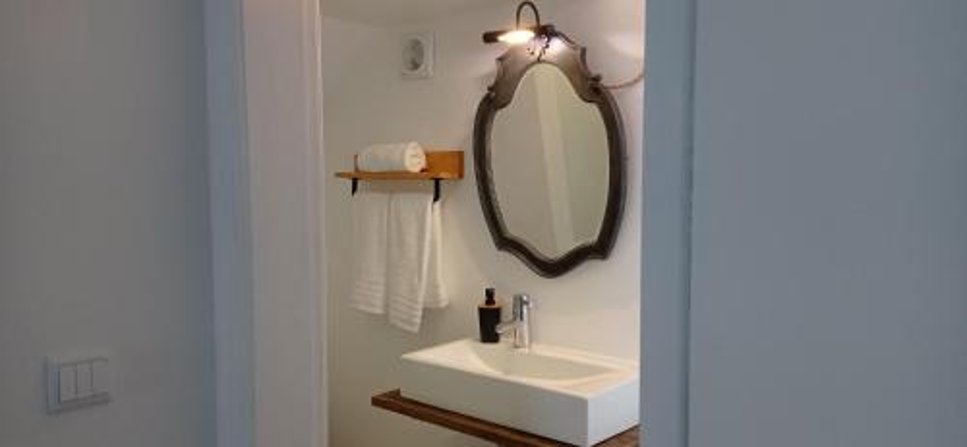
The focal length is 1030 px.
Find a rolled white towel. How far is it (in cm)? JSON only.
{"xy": [391, 157], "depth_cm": 243.0}
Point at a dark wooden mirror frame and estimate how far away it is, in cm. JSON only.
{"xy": [615, 148], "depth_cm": 212.3}
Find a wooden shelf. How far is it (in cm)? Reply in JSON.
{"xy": [430, 173], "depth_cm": 241.5}
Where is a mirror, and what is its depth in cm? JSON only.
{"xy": [550, 159], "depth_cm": 226.0}
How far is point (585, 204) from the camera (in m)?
2.20
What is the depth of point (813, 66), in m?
1.04
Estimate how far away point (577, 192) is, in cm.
221.6
